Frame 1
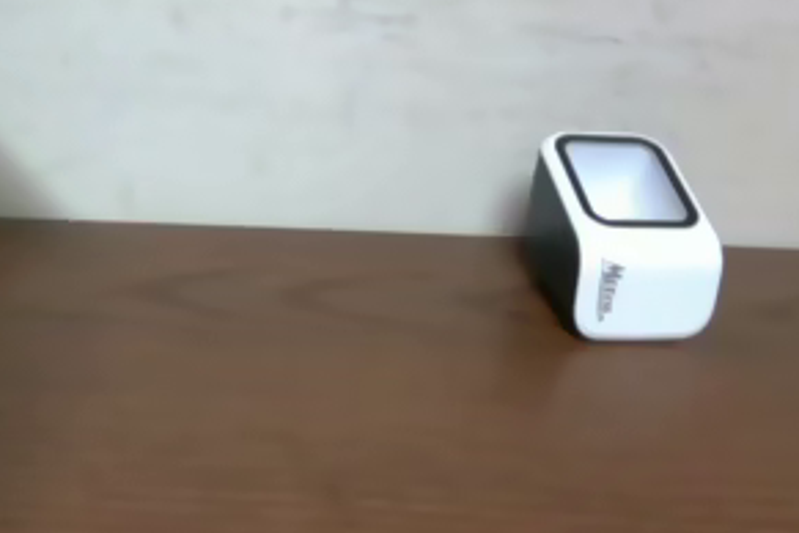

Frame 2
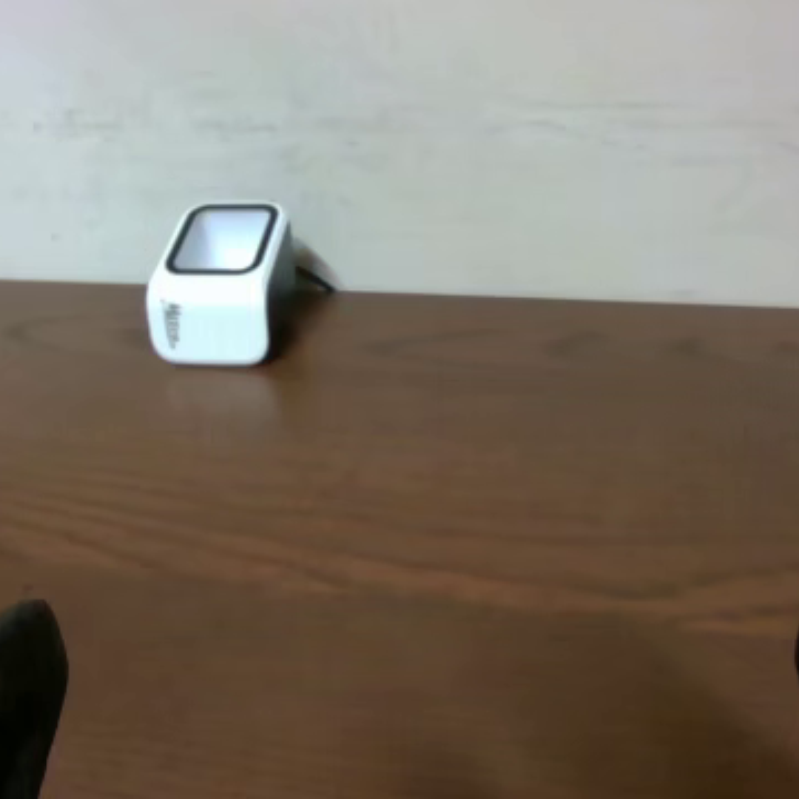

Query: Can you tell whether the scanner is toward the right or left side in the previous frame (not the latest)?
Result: right
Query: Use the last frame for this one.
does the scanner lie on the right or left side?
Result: left
